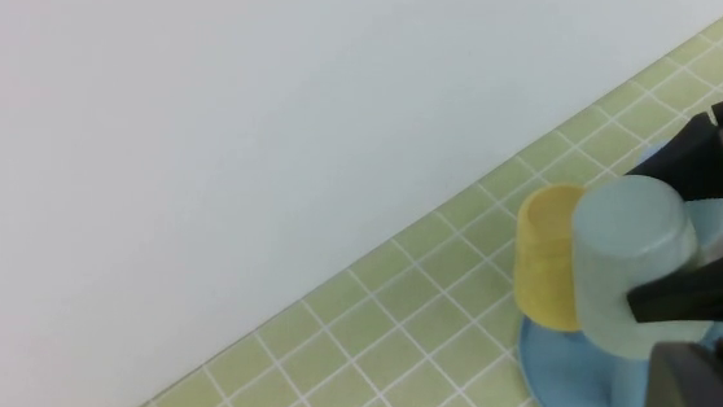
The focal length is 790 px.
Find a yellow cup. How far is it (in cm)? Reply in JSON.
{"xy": [547, 254], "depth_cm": 49.1}
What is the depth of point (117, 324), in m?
0.54
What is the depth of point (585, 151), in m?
0.70
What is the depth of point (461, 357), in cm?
58.6
